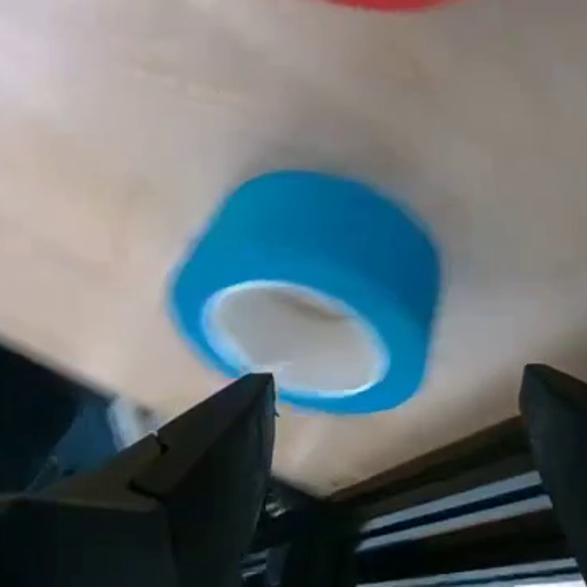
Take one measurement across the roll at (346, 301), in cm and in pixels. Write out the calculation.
True size: about 5.5 cm
Edge pixels: (201, 236), (430, 340)
Size in pixels = sqrt((430 - 201)^2 + (340 - 236)^2) = 252 px
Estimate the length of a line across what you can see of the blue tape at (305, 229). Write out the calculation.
True size: about 5.5 cm
Edge pixels: (201, 237), (429, 339)
Size in pixels = sqrt((429 - 201)^2 + (339 - 237)^2) = 250 px
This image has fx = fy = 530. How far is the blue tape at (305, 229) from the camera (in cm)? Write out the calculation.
Distance from the camera = focal length * true size / size in pixels = 530 * 5.5 / 250 = 11.7 cm
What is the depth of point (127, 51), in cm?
10.6
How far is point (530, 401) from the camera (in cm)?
10.2
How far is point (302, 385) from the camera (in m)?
0.134
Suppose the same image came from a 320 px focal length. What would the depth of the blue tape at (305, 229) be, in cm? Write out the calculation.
Distance from the camera = focal length * true size / size in pixels = 320 * 5.5 / 250 = 7.0 cm
